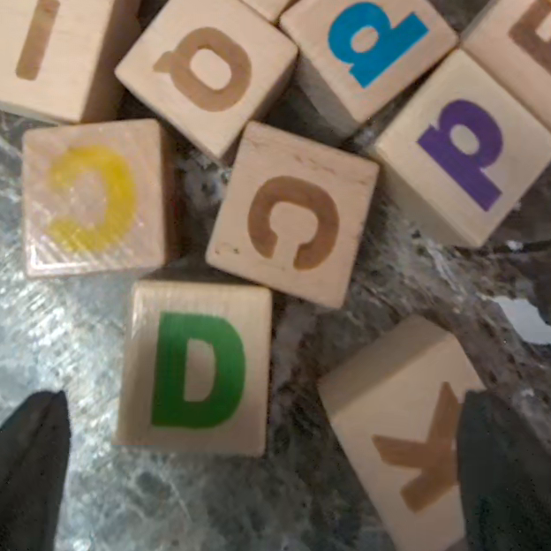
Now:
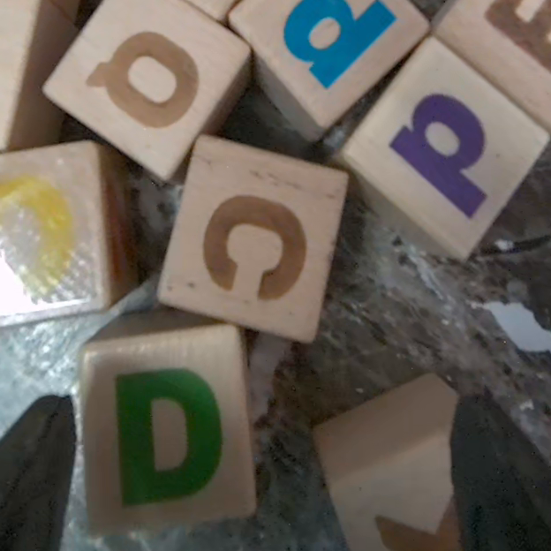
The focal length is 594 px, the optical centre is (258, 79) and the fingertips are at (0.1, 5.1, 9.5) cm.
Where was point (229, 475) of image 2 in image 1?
[246, 414]
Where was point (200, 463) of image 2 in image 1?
[223, 399]
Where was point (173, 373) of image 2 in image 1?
[210, 319]
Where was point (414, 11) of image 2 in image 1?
[445, 26]
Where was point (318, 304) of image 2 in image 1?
[346, 277]
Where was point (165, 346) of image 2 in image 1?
[206, 296]
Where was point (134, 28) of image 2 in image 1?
[197, 23]
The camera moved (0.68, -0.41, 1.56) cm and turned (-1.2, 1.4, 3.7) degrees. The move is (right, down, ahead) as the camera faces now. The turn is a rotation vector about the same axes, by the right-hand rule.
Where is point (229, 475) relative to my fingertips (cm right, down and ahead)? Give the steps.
Same point in image 1: (246, 414)
Lens distortion: small
Corrected for the turn = (246, 414) rotated by (1.2, -1.4, -3.7) degrees = (253, 398)
Shift in y = 398 - 475 = -77 px
Pixels from centre = 398 - 79 = 319 px
Depth = (focal length * move down - pixels from centre * move ahead) / shift = (594 * (-0.41) - 319 * 1.56) / (-77) = (-243.54 - 497.64) / (-77) = -741.18 / (-77) = 9.6 cm
Right of the camera ≈ -0.5 cm
Down from the camera ≈ 6.0 cm
From the fingertips = (right, down, depth) - fingertips = (-0.5, 6.0, 9.6) - (0.1, 5.1, 9.5) = (-0.6, 0.9, 0.1) cm
Would the fingertips close on that exact spot? yes
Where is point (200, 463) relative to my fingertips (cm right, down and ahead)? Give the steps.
Same point in image 1: (223, 399)
Lens distortion: small
Corrected for the turn = (223, 399) rotated by (1.2, -1.4, -3.7) degrees = (229, 386)
Shift in y = 386 - 463 = -77 px
Pixels from centre = 386 - 79 = 307 px
Depth = (focal length * move down - pixels from centre * move ahead) / shift = (594 * (-0.41) - 307 * 1.56) / (-77) = (-243.54 - 478.92) / (-77) = -722.46 / (-77) = 9.4 cm
Right of the camera ≈ -0.9 cm
Down from the camera ≈ 5.7 cm
From the fingertips = (right, down, depth) - fingertips = (-0.9, 5.7, 9.4) - (0.1, 5.1, 9.5) = (-1.0, 0.6, -0.1) cm
Would the fingertips close on that exact spot? yes
